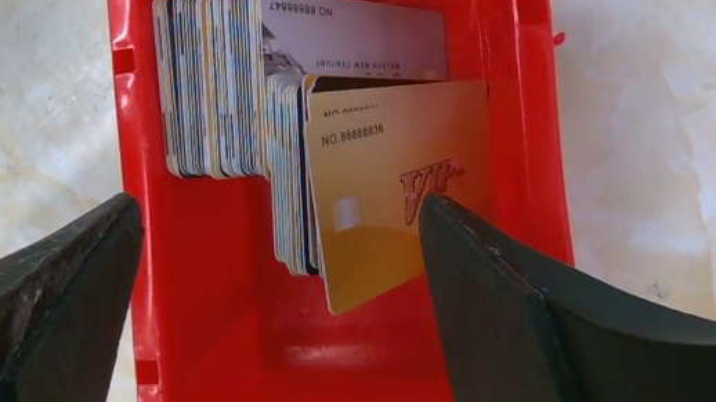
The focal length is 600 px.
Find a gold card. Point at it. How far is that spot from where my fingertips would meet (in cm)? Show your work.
Where the fingertips would meet: at (282, 205), depth ≈ 14.9 cm
Gold card: at (398, 138), depth ≈ 18.2 cm
Ahead = object depth - fingertip depth = 18.2 - 14.9 = 3.3 cm
Right of the fingertips ≈ 3.4 cm
Down from the fingertips ≈ -1.6 cm
Distance = √(ahead² + right² + down²) = √(3.3² + 3.4² + (-1.6)²) = 5.0 cm
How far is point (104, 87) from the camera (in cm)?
26.0
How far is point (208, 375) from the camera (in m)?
0.192
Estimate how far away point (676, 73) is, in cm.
21.0
